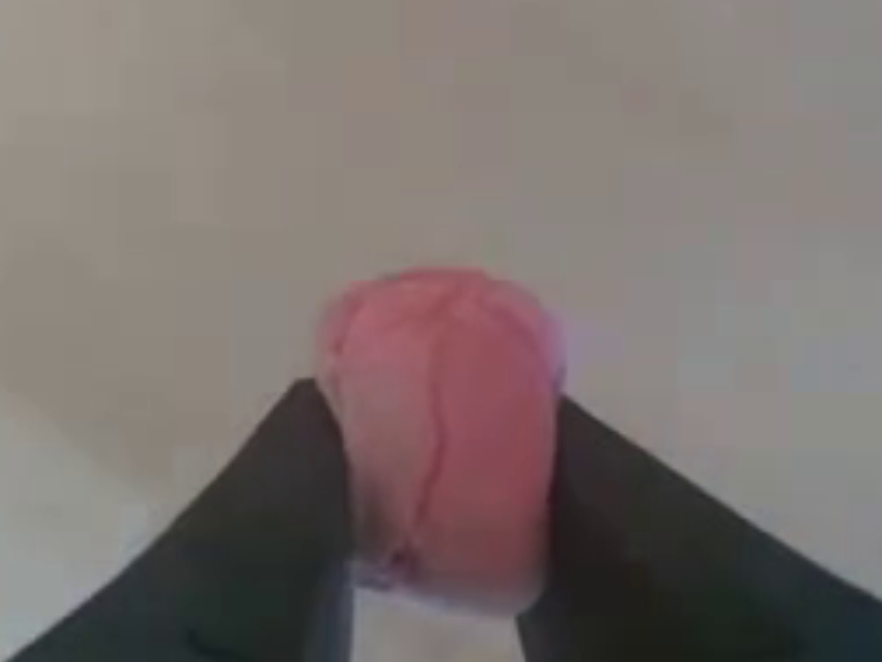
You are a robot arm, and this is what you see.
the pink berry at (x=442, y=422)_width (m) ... 0.017
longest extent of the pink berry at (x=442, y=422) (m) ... 0.027
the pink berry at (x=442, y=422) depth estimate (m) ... 0.090
